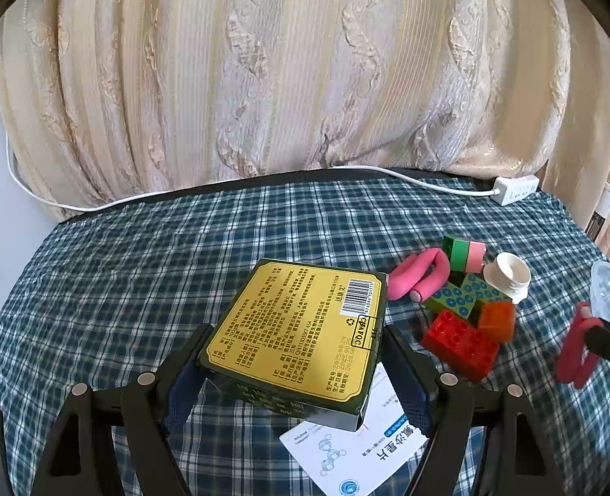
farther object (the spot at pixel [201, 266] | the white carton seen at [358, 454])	The spot at pixel [201, 266].
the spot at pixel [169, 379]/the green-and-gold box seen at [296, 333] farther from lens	The green-and-gold box seen at [296, 333].
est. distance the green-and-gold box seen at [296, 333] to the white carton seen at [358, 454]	9.2 cm.
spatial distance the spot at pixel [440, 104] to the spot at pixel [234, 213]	33.7 cm.
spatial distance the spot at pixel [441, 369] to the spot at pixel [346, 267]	13.4 cm.
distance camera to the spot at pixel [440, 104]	28.4 cm.
